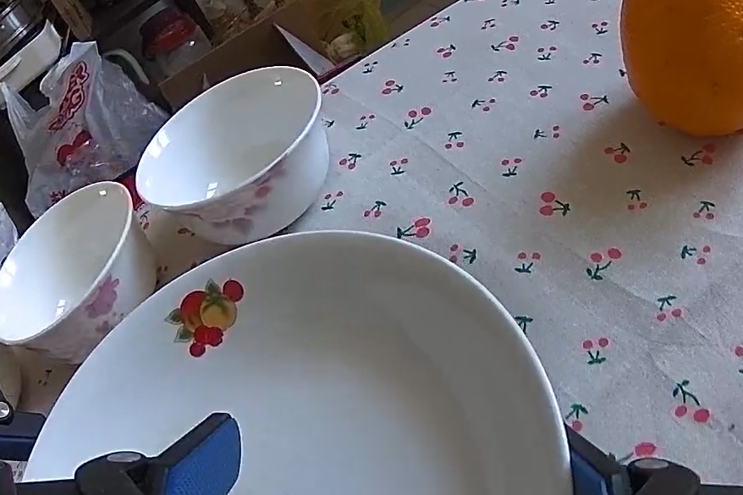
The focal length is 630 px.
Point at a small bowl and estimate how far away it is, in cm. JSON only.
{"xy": [238, 155], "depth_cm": 36.9}
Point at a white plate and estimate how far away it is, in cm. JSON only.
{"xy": [407, 457], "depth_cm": 15.5}
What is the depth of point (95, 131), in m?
1.171
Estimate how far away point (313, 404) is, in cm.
17.4
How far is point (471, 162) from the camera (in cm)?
31.7
